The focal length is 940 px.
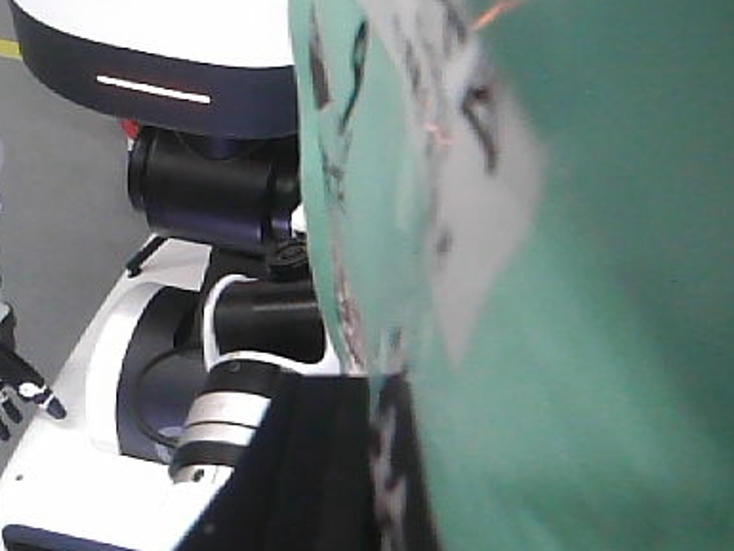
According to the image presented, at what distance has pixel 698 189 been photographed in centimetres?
11.2

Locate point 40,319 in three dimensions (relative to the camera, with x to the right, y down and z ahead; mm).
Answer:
(-526, 68, 1594)

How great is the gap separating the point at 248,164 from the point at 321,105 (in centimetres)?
65.9

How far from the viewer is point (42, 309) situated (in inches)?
63.41

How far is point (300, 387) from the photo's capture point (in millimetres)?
111

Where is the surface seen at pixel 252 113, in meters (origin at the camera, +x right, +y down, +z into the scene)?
(-0.078, -0.111, 0.644)

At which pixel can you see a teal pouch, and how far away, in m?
[658,145], 0.110 m

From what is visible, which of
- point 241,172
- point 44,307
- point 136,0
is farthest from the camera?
point 44,307

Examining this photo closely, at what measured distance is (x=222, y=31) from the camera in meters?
0.604

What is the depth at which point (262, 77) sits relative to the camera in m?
0.623

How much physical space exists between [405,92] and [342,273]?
35 mm

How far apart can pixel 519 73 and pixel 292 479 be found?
0.048m

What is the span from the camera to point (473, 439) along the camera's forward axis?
0.296ft

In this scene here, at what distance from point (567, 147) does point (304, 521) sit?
49 millimetres

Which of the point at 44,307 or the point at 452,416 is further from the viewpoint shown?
the point at 44,307

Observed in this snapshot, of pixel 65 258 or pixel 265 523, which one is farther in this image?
pixel 65 258

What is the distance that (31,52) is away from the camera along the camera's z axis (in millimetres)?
666

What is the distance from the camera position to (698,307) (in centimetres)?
10.1
